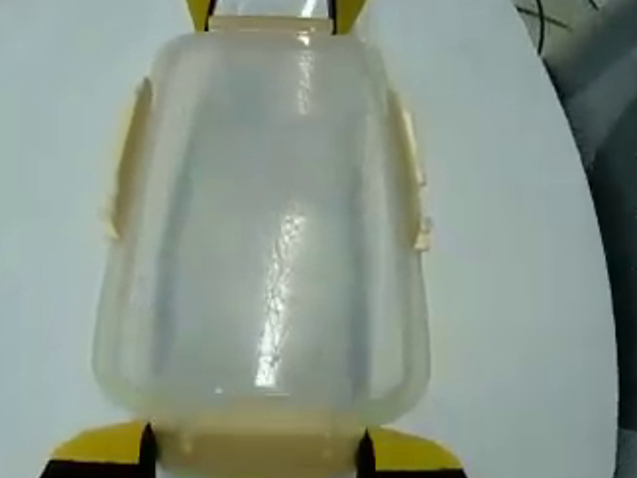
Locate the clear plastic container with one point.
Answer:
(266, 221)

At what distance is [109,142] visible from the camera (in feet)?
0.828

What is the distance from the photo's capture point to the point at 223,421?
10.7 centimetres

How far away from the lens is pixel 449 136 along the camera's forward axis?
11.12 inches

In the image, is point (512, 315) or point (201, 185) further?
point (512, 315)

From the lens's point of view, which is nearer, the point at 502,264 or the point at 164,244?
the point at 164,244

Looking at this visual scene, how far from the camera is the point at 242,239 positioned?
19.0 centimetres

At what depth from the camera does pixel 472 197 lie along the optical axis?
0.263 metres

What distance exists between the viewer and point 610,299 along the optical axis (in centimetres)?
24.4

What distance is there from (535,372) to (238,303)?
7.10 inches

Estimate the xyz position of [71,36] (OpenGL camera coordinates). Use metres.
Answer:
(-0.220, 0.188, -0.299)

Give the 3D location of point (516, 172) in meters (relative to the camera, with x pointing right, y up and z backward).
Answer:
(0.146, 0.047, -0.278)

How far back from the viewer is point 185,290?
17.7cm

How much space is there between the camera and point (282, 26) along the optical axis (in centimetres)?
19.0

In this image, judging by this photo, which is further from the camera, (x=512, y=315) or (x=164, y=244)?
(x=512, y=315)

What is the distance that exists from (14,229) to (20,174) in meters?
0.045

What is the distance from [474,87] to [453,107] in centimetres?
3.8

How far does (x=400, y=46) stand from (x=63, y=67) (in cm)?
28.6
